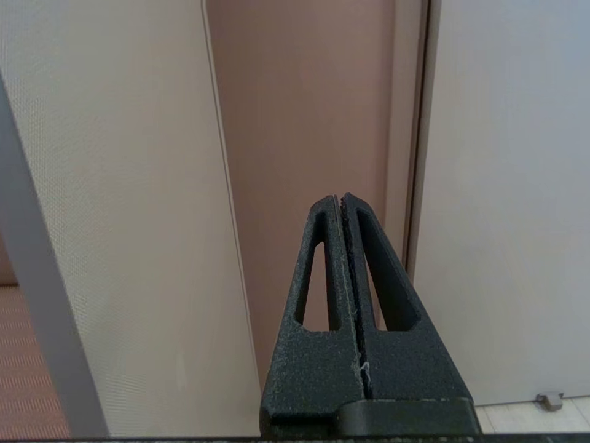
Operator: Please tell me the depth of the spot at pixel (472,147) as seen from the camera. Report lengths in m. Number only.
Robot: 0.56
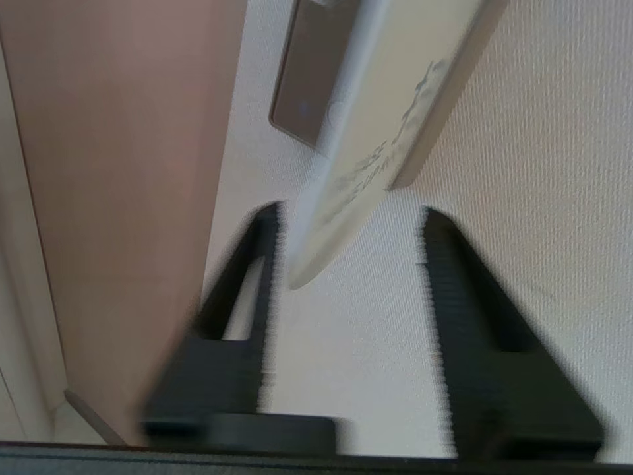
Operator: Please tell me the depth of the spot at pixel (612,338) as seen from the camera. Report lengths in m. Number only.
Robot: 0.17
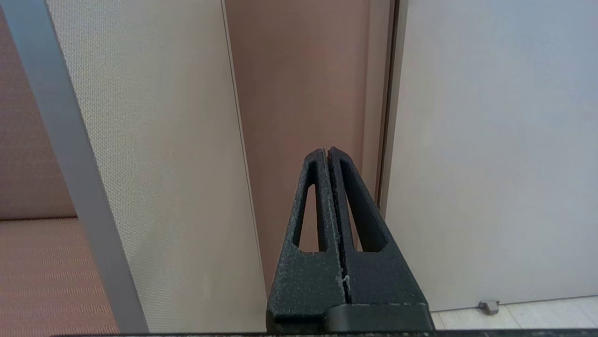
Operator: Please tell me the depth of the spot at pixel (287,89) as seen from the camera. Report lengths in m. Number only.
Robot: 0.56
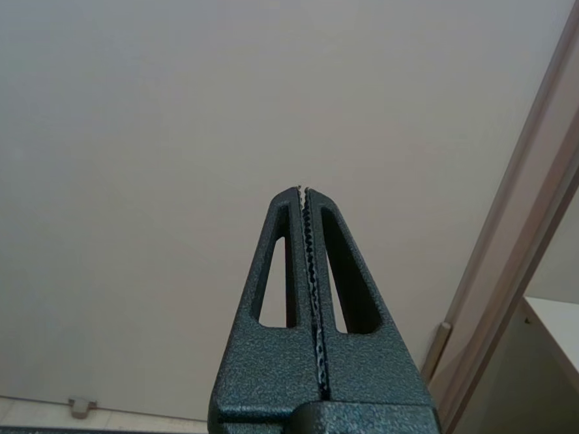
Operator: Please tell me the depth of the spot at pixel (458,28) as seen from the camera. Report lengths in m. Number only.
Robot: 0.46
